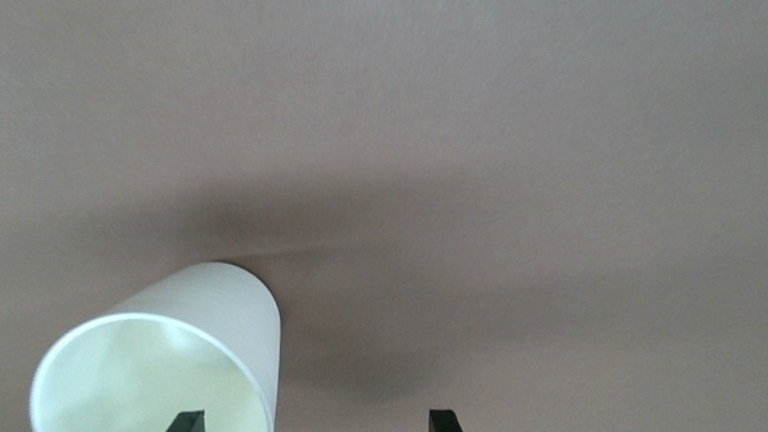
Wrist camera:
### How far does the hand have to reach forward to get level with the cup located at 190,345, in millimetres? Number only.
79

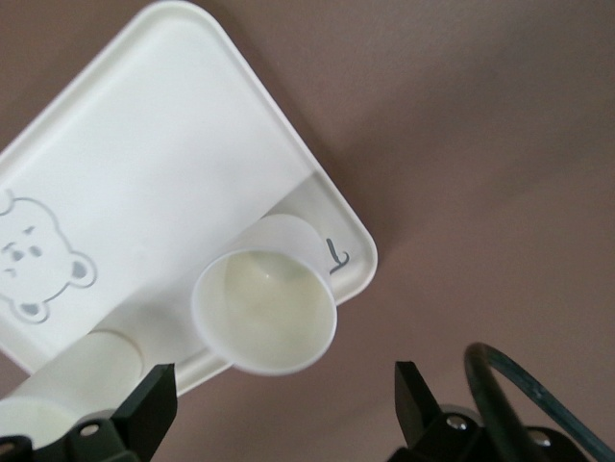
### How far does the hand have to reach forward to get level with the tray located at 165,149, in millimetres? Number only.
93

